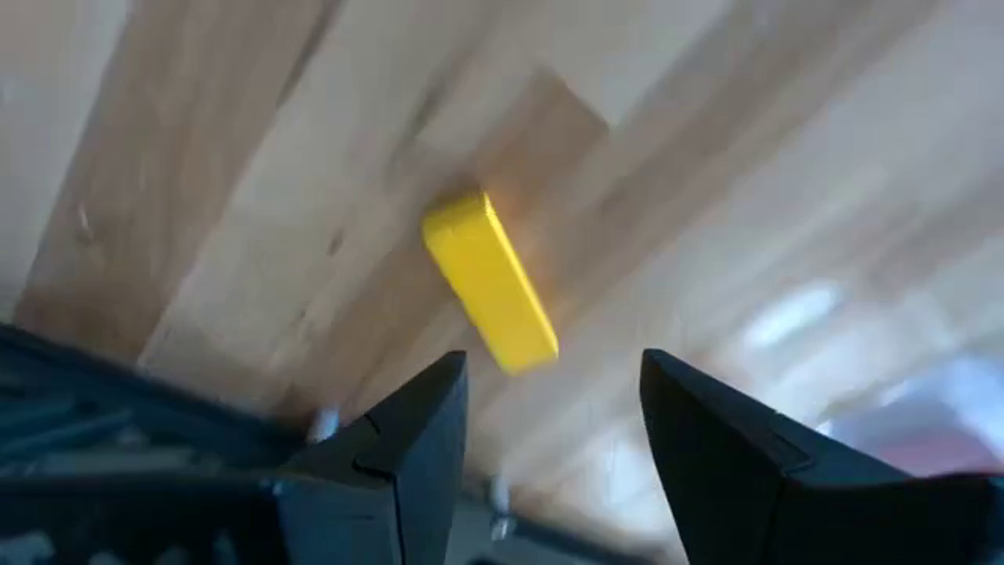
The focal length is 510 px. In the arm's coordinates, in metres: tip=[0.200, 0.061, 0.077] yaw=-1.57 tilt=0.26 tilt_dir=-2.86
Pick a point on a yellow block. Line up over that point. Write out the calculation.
Yellow block: pixel (468, 244)
Going straight down, the gripper lands at: (521, 191)
Error right in the picture ~ -0.020 m
Error up in the picture ~ -0.012 m
Picture right, in the arm's axes = (cos(yaw), sin(yaw)) = (cos(-1.57), sin(-1.57)) = (0.001, -1.000)
Picture up, in the arm's axes = (-sin(yaw), cos(yaw)) = (1.000, 0.001)
Move = error right * picture right + error up * picture up = -0.020 * (0.001, -1.000) + (-0.012) * (1.000, 0.001) = (-0.012, 0.020) m
Goal = tip + move = (0.200, 0.061) + (-0.012, 0.020) = (0.188, 0.081) m
Length of the move = sqrt((-0.012)**2 + 0.020**2) = 0.023 m
Lined up already (within 0.02 m)? 0.023 >= 0.02, so no
